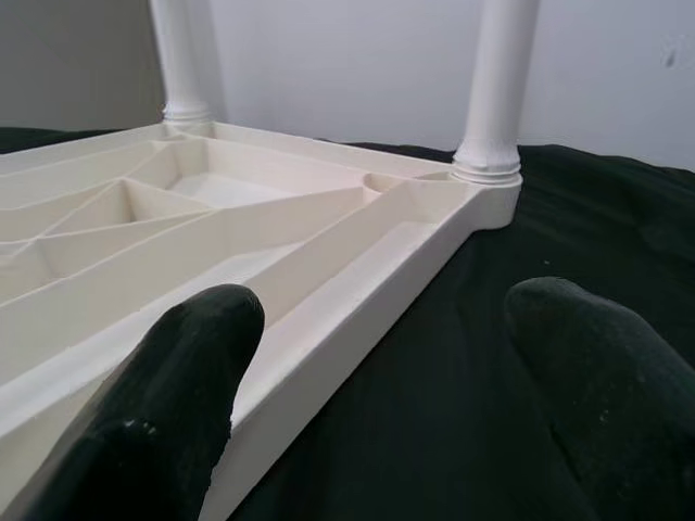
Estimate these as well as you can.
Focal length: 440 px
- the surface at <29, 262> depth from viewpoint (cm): 21
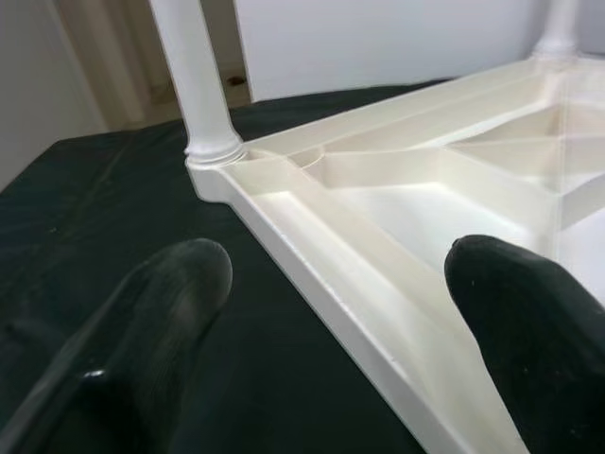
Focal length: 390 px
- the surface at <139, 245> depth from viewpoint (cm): 28
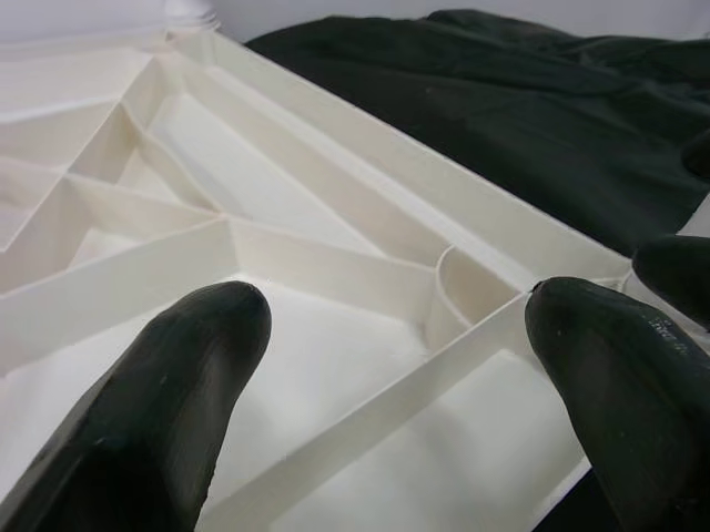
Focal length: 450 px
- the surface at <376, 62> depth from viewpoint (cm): 42
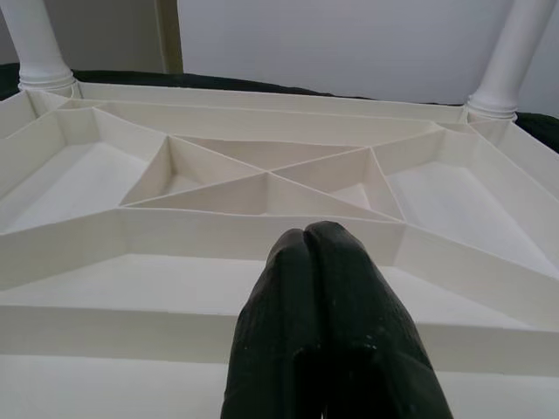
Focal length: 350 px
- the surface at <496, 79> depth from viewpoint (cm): 33
